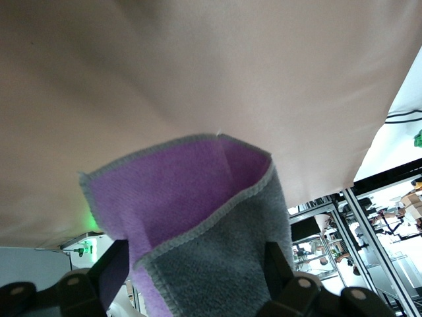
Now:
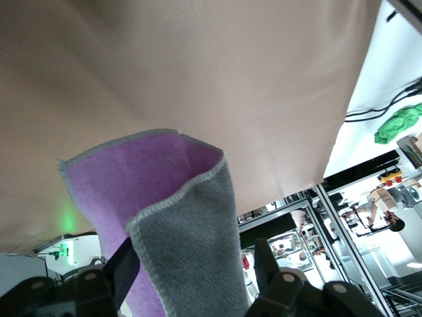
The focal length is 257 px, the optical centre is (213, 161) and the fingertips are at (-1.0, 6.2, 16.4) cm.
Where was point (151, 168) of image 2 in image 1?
[188, 183]
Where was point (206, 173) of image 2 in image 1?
[251, 187]
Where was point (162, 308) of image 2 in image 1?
out of view
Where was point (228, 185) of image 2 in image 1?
[279, 199]
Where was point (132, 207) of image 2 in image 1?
[167, 230]
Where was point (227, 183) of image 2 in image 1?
[278, 197]
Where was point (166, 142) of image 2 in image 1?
[203, 151]
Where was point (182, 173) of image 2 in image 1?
[224, 186]
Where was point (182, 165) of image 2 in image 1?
[223, 176]
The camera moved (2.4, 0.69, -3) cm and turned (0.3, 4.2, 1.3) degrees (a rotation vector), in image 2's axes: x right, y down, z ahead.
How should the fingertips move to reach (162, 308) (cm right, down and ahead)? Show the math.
Match in image 1: out of view, so can't triangulate
Depth by eye ~ 17.0 cm
Right of the camera = (x - centre x) * depth / focal length = (162 - 213) * 17.0 / 257 = -3.4 cm
Down from the camera = (y - centre y) * depth / focal length = (308 - 161) * 17.0 / 257 = 9.7 cm
Offset = (right, down, depth) - fingertips = (-3.4, 9.7, 17.0) - (-1.0, 6.2, 16.4) = (-2.4, 3.5, 0.6) cm
Would the fingertips close on that exact spot? no
